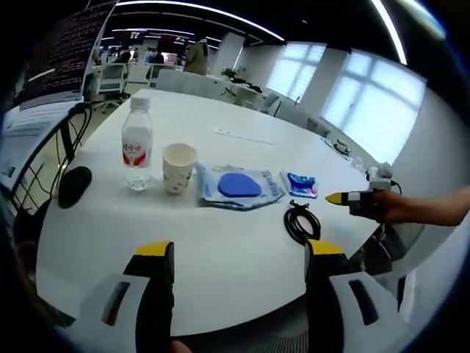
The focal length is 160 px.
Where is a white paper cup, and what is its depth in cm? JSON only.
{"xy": [180, 156], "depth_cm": 25.7}
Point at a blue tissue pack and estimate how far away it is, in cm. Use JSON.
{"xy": [228, 187], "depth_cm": 34.0}
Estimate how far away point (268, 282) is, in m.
0.21
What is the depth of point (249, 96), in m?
3.27
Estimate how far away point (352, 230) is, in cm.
40.1
